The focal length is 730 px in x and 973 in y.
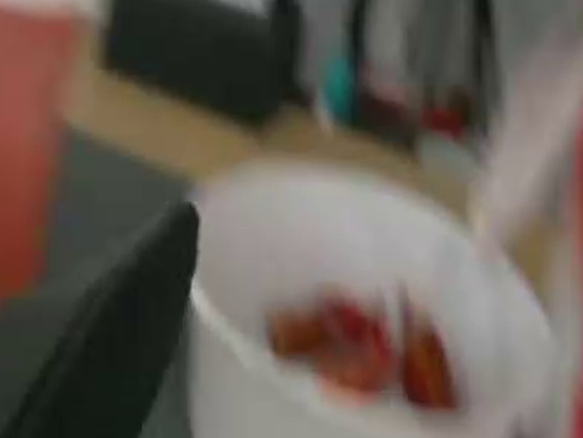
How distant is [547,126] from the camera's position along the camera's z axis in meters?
0.330

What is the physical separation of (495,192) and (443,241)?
0.629ft

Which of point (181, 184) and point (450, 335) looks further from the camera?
point (181, 184)

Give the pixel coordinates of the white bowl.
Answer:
(356, 383)

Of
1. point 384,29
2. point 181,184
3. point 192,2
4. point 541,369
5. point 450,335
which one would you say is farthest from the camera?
point 384,29

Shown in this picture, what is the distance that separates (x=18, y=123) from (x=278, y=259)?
19.4 centimetres

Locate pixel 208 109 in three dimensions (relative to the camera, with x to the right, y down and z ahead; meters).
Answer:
(-0.090, -0.094, 0.858)

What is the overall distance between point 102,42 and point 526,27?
2.770m

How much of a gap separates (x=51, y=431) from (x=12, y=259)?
397mm

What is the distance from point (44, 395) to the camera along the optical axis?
8.7 centimetres

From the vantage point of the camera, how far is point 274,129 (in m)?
0.879

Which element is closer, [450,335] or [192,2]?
[450,335]

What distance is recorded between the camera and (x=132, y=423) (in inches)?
4.24

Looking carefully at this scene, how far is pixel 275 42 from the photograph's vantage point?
0.812m

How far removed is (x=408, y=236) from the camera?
1.840 ft

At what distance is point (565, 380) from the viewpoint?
37.5 centimetres

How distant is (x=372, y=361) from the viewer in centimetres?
54.0

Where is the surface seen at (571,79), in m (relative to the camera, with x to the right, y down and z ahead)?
(0.129, -0.048, 0.317)
